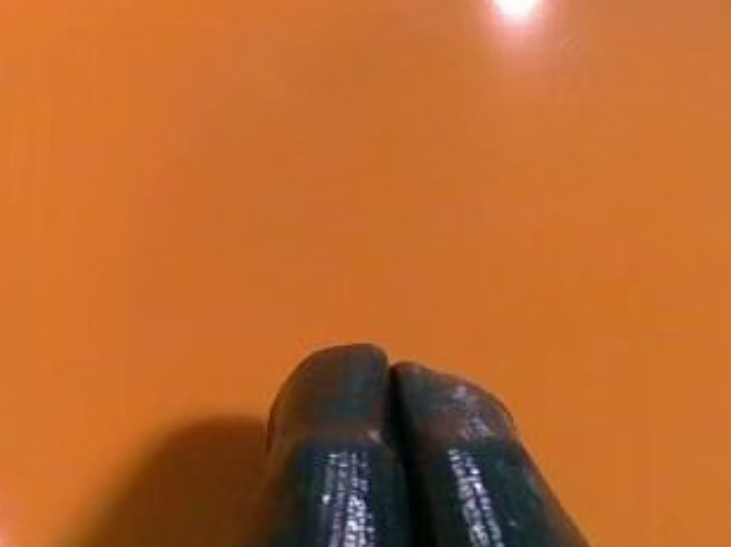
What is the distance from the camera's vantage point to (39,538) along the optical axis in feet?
0.32

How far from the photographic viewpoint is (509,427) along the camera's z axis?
0.266 feet

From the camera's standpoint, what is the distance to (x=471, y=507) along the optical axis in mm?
69

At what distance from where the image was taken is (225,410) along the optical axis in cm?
11.5

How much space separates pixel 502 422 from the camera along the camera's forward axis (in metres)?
0.08

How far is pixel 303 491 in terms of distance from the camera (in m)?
0.07

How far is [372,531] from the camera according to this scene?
2.58 inches

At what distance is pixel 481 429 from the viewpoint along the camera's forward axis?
0.254ft
